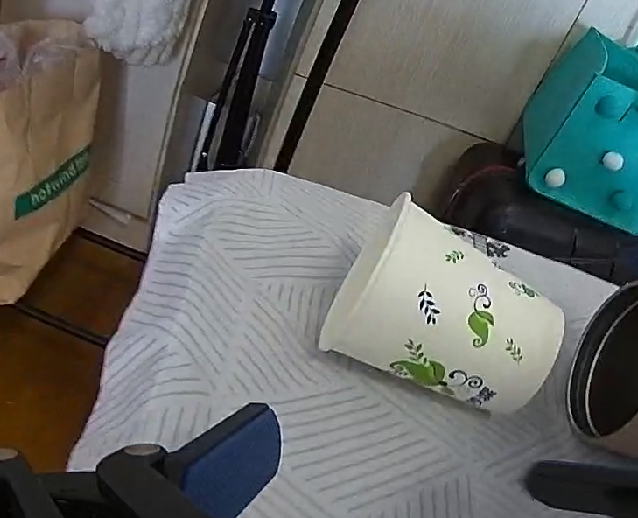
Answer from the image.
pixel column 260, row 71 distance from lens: 1208 mm
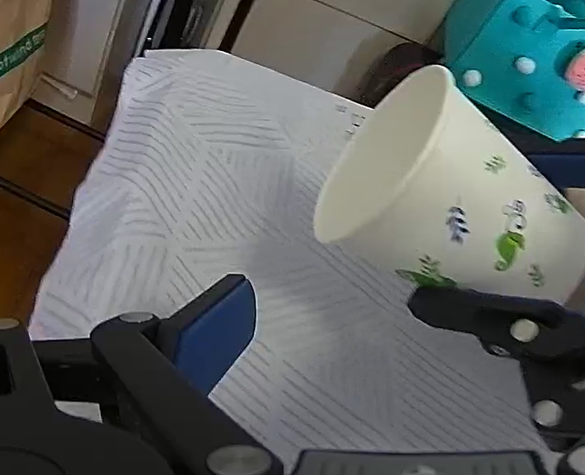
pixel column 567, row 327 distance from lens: 156 mm
